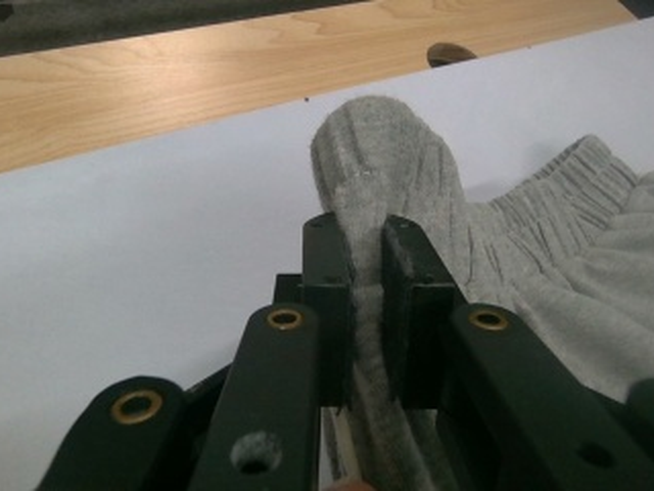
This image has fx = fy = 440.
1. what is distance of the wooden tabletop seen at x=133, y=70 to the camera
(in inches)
About 10.8 inches
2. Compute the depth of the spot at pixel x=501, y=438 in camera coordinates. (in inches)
About 2.2 inches
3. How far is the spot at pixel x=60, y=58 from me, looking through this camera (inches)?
About 10.5 inches
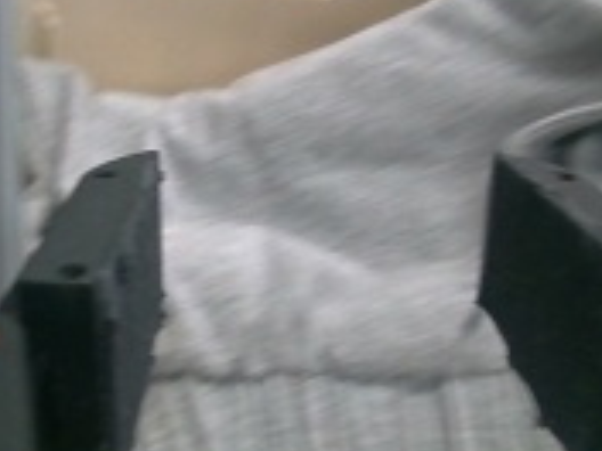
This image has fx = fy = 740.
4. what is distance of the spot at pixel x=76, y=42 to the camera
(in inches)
About 10.5 inches
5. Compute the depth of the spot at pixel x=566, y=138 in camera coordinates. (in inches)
About 8.4 inches
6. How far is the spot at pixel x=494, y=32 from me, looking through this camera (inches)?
About 8.8 inches
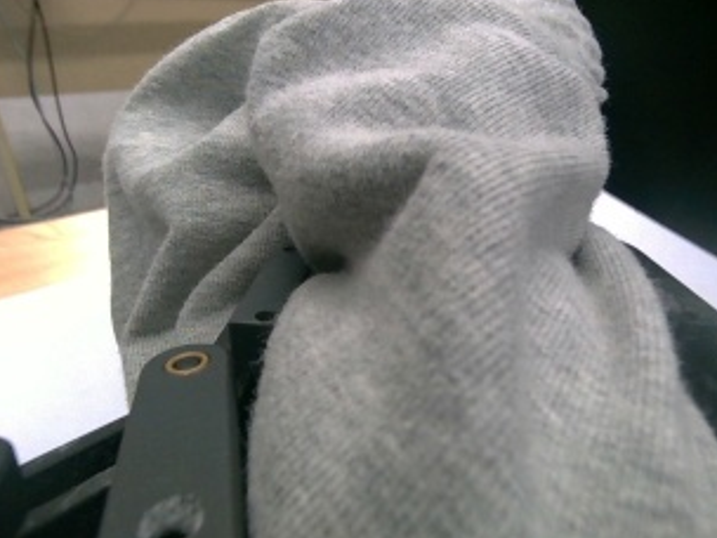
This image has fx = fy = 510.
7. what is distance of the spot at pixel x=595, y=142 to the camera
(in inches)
About 3.1 inches
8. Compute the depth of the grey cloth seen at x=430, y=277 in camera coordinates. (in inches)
About 2.5 inches
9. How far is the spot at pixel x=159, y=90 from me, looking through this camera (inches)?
About 5.5 inches
